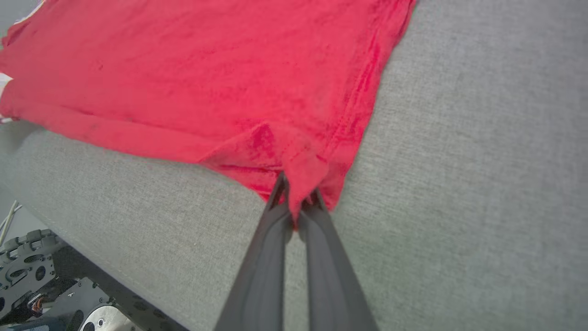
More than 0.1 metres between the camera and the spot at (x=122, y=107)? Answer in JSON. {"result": true}
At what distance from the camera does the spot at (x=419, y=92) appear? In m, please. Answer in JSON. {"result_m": 0.142}
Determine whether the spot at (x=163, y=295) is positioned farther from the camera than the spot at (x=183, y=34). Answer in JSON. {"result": false}
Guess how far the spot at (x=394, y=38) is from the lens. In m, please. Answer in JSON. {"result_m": 0.153}
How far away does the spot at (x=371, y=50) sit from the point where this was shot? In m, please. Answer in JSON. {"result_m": 0.152}
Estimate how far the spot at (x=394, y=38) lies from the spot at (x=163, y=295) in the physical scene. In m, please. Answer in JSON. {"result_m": 0.236}
